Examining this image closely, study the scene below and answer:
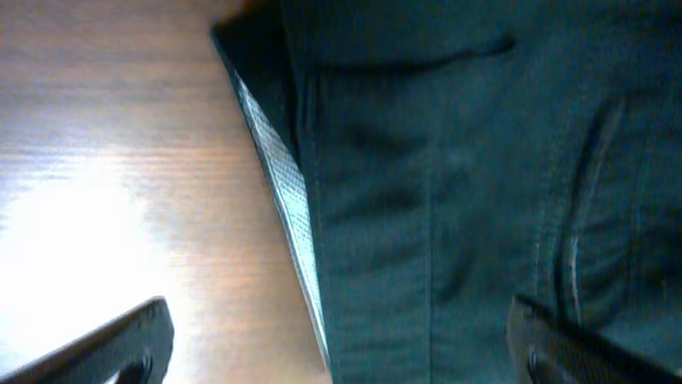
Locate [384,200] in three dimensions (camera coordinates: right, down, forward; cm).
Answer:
(1.6, 0.3, 13.5)

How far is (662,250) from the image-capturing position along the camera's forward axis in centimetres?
17.4

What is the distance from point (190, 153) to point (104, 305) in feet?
0.269

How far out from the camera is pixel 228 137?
0.368ft

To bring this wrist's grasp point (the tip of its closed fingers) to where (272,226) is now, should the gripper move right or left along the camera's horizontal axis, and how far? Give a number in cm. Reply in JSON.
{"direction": "left", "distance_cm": 2.6}

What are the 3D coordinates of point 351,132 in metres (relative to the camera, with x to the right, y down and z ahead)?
(0.003, -0.020, 0.119)

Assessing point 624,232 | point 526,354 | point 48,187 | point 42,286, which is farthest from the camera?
point 624,232

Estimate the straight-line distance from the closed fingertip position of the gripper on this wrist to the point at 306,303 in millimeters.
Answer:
68

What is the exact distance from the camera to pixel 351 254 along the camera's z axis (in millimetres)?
145

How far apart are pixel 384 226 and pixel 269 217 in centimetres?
4.6

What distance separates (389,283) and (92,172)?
123 mm

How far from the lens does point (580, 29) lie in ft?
0.374

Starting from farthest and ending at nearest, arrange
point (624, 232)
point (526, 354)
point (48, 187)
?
point (624, 232), point (48, 187), point (526, 354)

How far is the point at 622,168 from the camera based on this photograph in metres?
0.145

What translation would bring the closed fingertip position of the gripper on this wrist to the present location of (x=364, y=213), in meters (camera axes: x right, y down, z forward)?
(0.009, -0.025, 0.041)

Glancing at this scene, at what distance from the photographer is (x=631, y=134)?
13.8 cm

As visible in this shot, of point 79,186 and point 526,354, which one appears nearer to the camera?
point 526,354

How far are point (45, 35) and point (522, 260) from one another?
19.5cm

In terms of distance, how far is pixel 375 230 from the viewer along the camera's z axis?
14.1 centimetres

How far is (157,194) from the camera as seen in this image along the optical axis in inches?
4.68

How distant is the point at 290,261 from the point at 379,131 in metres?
0.065

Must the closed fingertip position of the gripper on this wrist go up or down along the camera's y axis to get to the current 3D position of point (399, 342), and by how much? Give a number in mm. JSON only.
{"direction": "down", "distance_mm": 43}

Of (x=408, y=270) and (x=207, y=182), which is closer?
(x=207, y=182)

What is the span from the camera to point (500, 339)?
0.186 m

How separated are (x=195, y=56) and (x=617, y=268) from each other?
0.695 ft

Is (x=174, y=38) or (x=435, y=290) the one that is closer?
(x=174, y=38)

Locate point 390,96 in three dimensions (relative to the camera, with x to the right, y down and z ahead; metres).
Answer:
(0.016, -0.032, 0.114)
